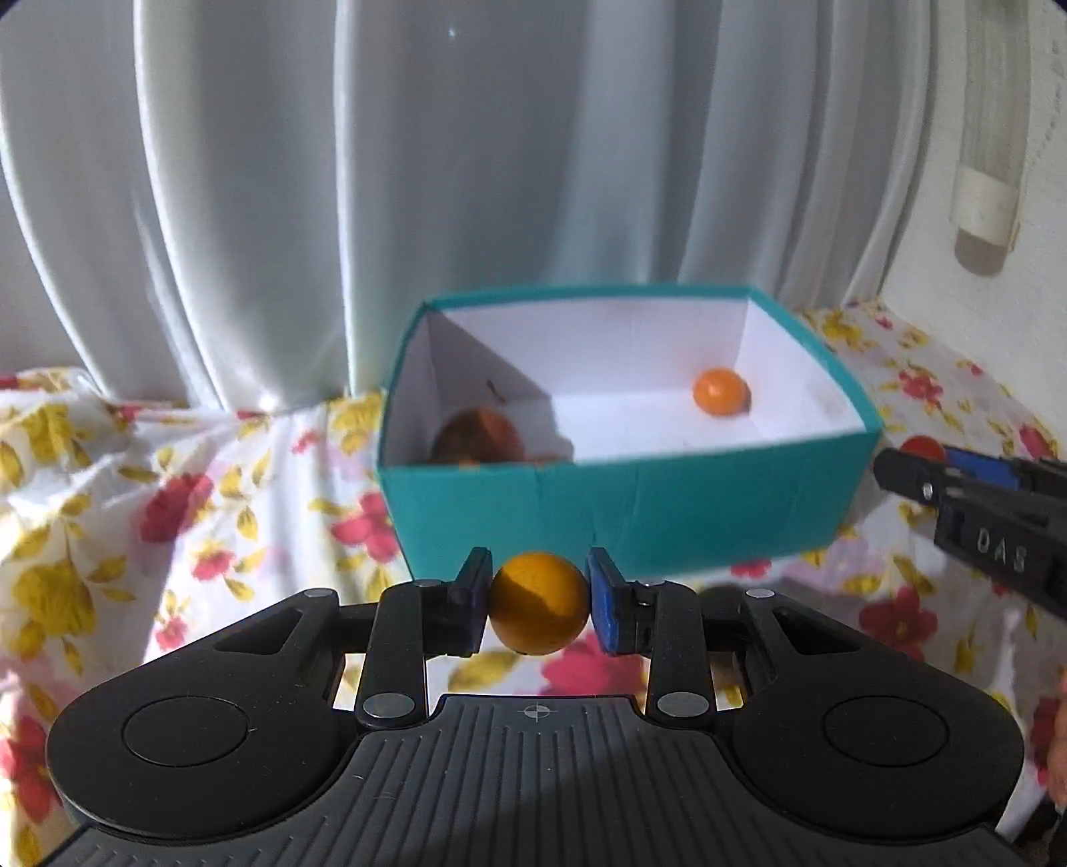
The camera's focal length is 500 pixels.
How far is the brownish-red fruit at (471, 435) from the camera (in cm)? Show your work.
True size ~ 5.9 cm
Edges: (434, 439), (517, 432)
Apparent size = sqrt((517 - 434)**2 + (439 - 432)**2) = 83 px
Depth = focal length * true size / apparent size = 500 * 5.9 / 83 = 35.5 cm
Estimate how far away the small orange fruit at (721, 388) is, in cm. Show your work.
True size ~ 4.4 cm
Edges: (721, 367), (721, 417)
Apparent size = 417 - 367 = 50 px
Depth = focal length * true size / apparent size = 500 * 4.4 / 50 = 44.0 cm
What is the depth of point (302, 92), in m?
0.286
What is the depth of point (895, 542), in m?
0.303
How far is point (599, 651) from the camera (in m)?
0.266
